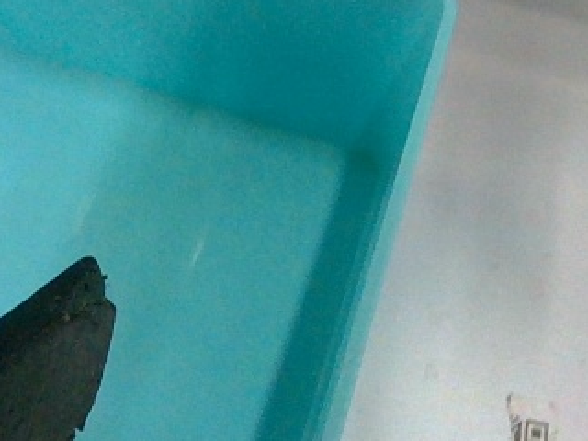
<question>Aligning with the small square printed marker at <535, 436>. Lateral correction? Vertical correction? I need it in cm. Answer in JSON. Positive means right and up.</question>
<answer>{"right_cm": 5.1, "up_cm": -14.4}</answer>
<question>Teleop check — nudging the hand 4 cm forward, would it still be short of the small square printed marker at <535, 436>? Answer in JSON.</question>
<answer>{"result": true}</answer>
